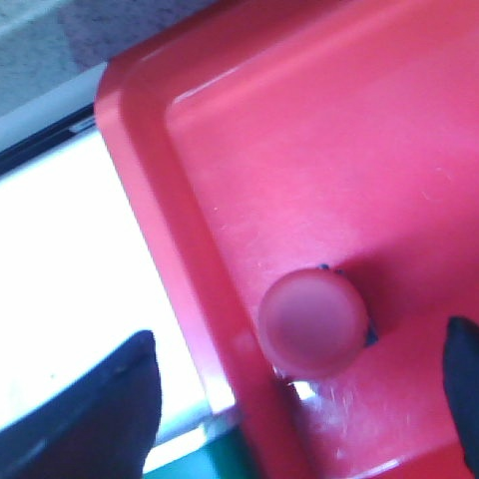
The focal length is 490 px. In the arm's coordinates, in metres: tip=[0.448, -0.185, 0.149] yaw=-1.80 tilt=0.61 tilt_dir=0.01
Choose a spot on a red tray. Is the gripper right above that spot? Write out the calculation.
Red tray: pixel (422, 147)
Going straight down, the gripper lands at: (332, 356)
Gap right in the picture ≈ 0.040 m
Gap up in the picture ≈ 0.098 m
Picture right, in the arm's axes = (cos(yaw), sin(yaw)) = (cos(-1.80), sin(-1.80)) = (-0.227, -0.974)
Picture up, in the arm's axes = (-sin(yaw), cos(yaw)) = (0.974, -0.227)
Move = gap right × picture right + gap up × picture up = 0.040 × (-0.227, -0.974) + 0.098 × (0.974, -0.227) = (0.086, -0.061) m
New position = tip + move = (0.448, -0.185) + (0.086, -0.061) = (0.534, -0.246) m
Distance to move = √(0.086² + (-0.061)²) = 0.105 m
Lined up (within 0.02 m)? 0.105 ≥ 0.02, so no
